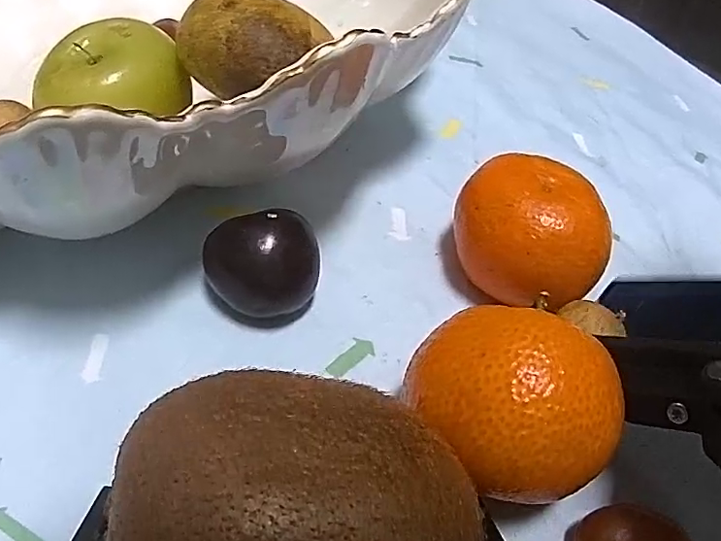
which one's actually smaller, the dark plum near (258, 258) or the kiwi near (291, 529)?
The dark plum.
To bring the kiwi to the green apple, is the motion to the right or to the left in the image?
Left.
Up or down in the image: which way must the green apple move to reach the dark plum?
Down.
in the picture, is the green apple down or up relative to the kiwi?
Up.
